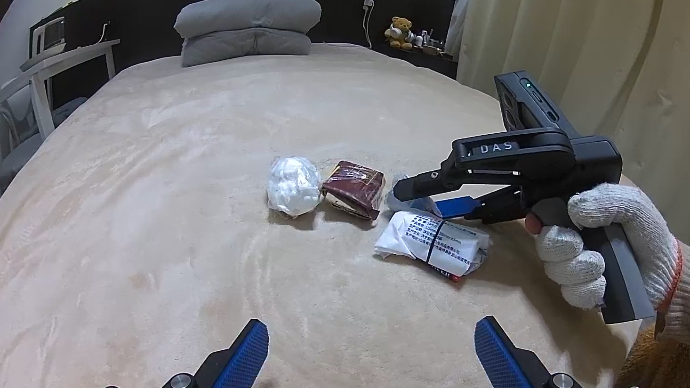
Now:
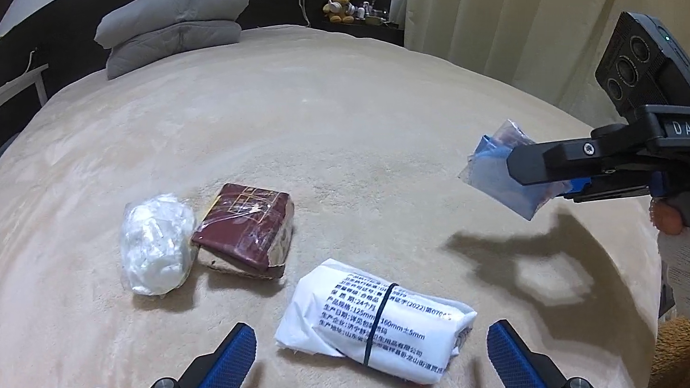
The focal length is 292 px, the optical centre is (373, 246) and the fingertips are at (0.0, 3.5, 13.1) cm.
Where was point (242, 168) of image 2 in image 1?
[344, 155]
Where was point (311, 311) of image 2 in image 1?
[401, 227]
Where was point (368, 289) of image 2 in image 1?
[431, 221]
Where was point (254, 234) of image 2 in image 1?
[364, 190]
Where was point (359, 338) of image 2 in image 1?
[426, 243]
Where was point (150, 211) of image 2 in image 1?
[300, 163]
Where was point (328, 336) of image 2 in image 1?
[409, 242]
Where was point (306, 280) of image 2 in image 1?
[399, 213]
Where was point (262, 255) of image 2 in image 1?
[369, 202]
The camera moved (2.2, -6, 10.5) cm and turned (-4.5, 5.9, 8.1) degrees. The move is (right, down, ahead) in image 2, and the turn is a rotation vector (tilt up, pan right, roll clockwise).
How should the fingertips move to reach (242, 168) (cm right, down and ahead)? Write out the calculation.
Same point in image 1: (344, 155)
Lens distortion: too large to triangulate
Depth by eye: about 21.9 cm
Right of the camera: about -11.0 cm
Down from the camera: about -6.5 cm
Offset = (right, down, depth) - fingertips = (-11.0, -6.5, 21.9) - (0.0, 3.5, 13.1) = (-11.0, -10.0, 8.8) cm
Between the fingers? no
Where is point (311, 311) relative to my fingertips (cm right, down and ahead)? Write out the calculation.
Same point in image 1: (401, 227)
Lens distortion: small
Without the rotation = (401, 227) rotated by (4.5, -5.9, -8.1) degrees = (366, 202)
Disparity in y = 202 - 311 = -109 px
Pixels from centre = 202 - 246 = -44 px
Depth = (focal length * move down - pixels from centre * move ahead) / disparity = (292 * (-6) - (-44) * 10.5) / (-109) = (-1752 - (-462)) / (-109) = -1290 / (-109) = 11.8 cm
Right of the camera = (x - centre x) * depth / focal length = (311 - 373) * 11.8 / 292 = -2.5 cm
Down from the camera = (y - centre y) * depth / focal length = (311 - 246) * 11.8 / 292 = 2.6 cm
Offset = (right, down, depth) - fingertips = (-2.5, 2.6, 11.8) - (0.0, 3.5, 13.1) = (-2.5, -0.9, -1.3) cm
Between the fingers? maybe
